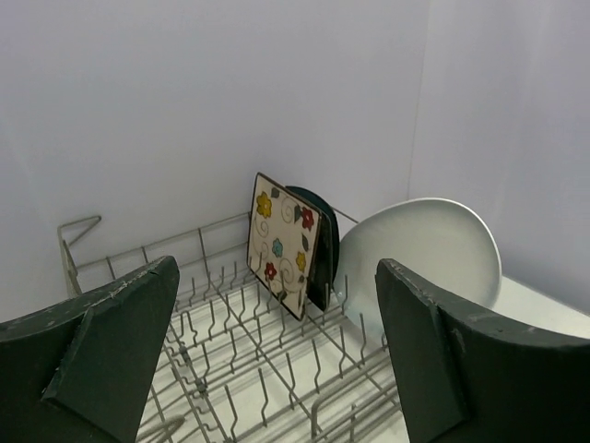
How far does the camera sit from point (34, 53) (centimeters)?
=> 47.0 centimeters
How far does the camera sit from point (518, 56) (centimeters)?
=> 67.6 centimeters
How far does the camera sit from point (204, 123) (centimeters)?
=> 62.7 centimeters
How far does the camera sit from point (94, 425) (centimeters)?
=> 9.0 centimeters
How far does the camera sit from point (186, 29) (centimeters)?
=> 55.7 centimeters
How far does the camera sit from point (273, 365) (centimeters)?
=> 57.9 centimeters
